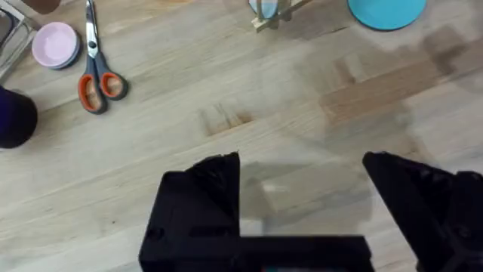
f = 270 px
What's the camera depth reading for the small pink dish?
A. 46.6 cm
B. 96.5 cm
C. 22.5 cm
D. 199.9 cm
A

Across, is the small pink dish bigger than 20 cm?
A. No
B. Yes
A

